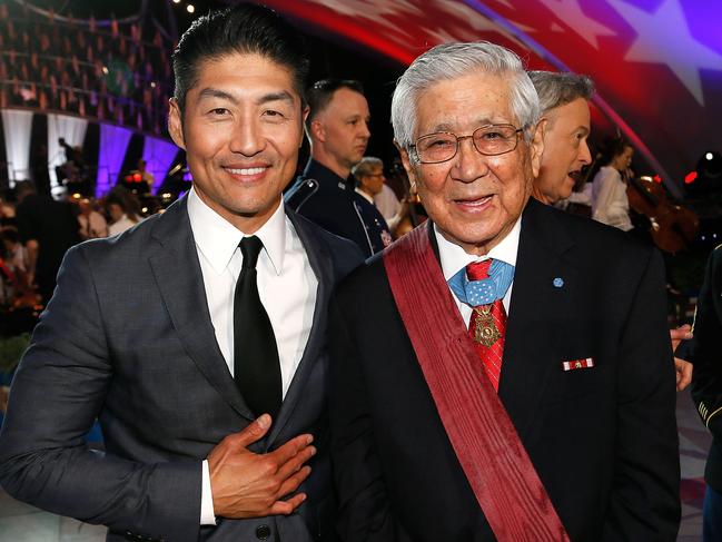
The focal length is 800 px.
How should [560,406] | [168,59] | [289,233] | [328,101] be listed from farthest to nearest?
[168,59], [328,101], [289,233], [560,406]

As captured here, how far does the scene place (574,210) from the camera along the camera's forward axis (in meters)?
6.29

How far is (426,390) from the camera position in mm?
1627

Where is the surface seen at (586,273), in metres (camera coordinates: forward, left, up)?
(1.59, -0.45, 0.00)

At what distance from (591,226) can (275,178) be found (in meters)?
0.68

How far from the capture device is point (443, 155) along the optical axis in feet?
5.32

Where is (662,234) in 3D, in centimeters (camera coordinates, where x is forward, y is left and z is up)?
(862, -323, 39)

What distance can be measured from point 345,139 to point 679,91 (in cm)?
896

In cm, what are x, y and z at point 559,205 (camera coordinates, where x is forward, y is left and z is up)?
(582, -143, 48)

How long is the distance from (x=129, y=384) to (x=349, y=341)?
468mm

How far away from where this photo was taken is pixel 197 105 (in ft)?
5.71

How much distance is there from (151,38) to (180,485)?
60.6 feet

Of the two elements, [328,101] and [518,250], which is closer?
[518,250]

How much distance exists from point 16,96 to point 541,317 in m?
22.0

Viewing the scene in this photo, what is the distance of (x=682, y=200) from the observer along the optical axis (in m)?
11.2

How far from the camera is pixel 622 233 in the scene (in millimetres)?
1617

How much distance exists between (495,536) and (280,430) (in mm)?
493

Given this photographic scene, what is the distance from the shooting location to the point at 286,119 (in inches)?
70.1

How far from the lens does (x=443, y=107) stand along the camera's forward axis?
1.60 m

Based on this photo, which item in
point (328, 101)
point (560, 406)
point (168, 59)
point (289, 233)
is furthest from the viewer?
point (168, 59)

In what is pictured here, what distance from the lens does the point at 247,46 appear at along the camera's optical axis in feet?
5.68

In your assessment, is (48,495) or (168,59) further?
(168,59)
